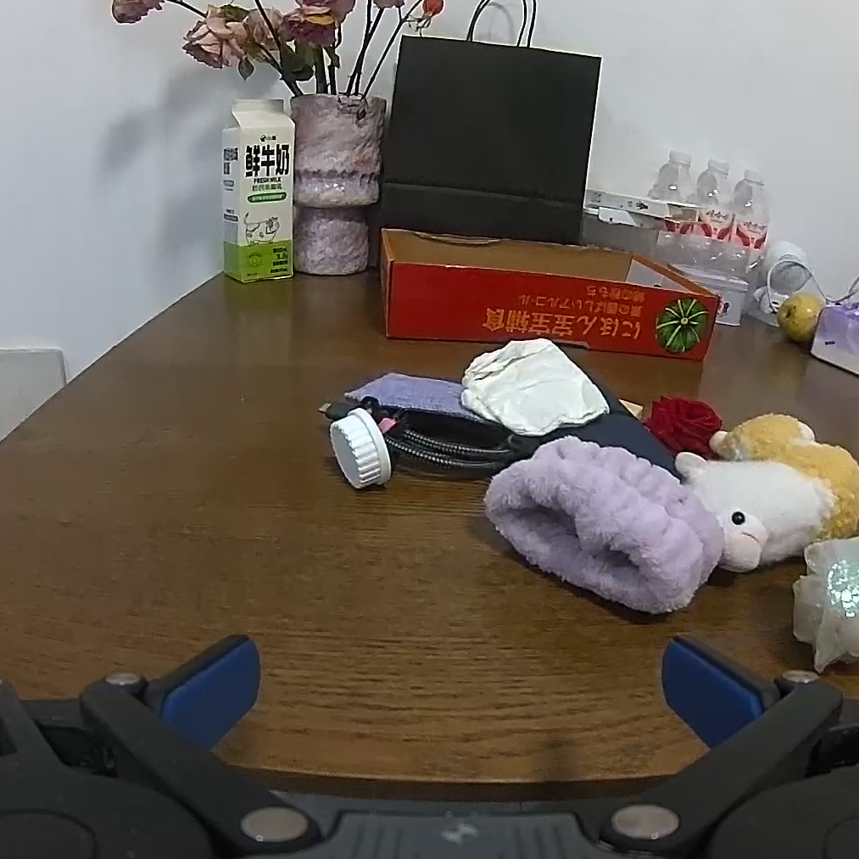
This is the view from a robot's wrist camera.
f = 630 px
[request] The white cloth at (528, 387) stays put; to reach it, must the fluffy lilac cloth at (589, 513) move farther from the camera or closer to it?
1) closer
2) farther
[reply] 2
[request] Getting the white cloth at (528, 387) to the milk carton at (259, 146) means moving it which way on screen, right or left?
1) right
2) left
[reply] 2
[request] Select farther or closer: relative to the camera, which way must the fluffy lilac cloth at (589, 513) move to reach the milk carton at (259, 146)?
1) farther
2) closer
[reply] 1
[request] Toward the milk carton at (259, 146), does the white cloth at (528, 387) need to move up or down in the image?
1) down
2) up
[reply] 2
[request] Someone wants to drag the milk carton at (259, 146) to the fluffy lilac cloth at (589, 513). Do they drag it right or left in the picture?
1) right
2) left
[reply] 1
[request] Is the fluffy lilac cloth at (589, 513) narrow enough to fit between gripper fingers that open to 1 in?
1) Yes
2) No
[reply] 2
